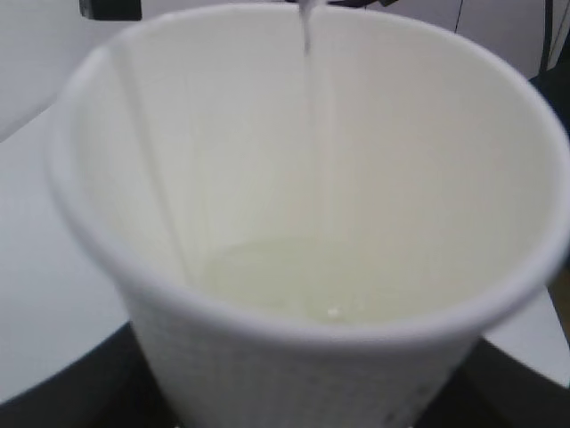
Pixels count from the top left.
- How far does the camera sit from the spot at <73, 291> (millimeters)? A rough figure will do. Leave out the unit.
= 358
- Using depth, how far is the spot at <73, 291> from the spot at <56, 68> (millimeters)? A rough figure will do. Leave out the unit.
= 404
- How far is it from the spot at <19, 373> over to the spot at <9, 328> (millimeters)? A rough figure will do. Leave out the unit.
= 42
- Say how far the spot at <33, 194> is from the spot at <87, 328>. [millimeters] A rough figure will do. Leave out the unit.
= 198
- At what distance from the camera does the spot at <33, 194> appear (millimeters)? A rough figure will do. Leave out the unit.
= 458
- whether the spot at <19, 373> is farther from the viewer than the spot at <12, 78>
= no
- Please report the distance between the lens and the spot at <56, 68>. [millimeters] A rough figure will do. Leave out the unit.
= 627
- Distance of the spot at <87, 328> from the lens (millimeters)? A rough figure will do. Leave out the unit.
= 331
